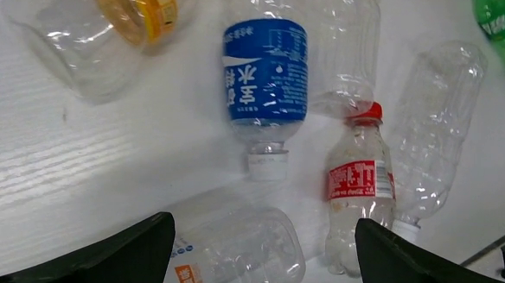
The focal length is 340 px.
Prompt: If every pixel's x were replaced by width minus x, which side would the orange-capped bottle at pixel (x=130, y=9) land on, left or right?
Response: right

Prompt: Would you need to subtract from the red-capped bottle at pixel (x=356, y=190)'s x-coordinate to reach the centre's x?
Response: yes

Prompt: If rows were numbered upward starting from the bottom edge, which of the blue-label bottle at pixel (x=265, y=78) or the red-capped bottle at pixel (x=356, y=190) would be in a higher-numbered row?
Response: the blue-label bottle

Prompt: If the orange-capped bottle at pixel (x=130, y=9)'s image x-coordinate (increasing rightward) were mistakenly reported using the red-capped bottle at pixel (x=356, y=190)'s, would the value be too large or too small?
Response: too large

